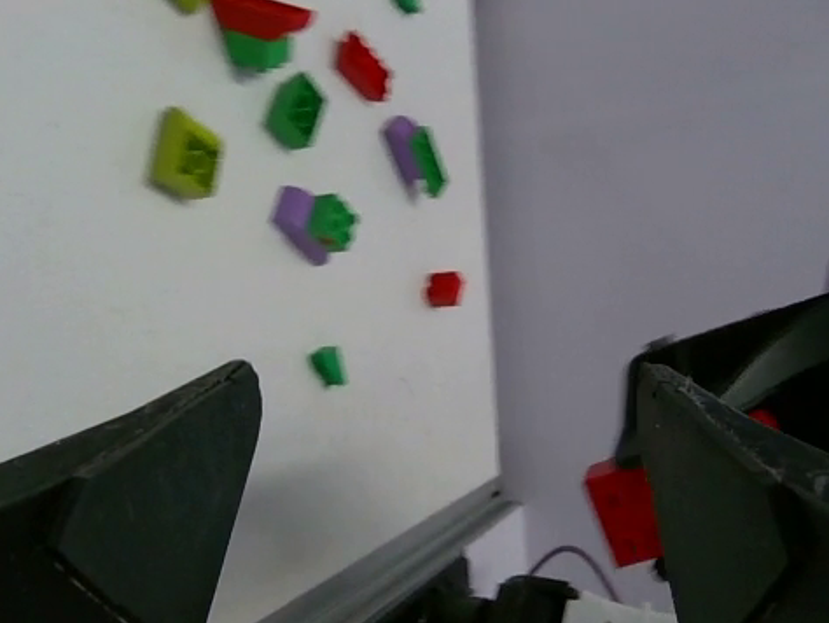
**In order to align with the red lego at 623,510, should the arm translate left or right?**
Right, judging by the image.

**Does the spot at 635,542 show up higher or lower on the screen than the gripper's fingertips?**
In the picture, the spot at 635,542 appears lower than the gripper's fingertips.

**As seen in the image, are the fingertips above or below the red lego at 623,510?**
In the image, the fingertips are above the red lego at 623,510.

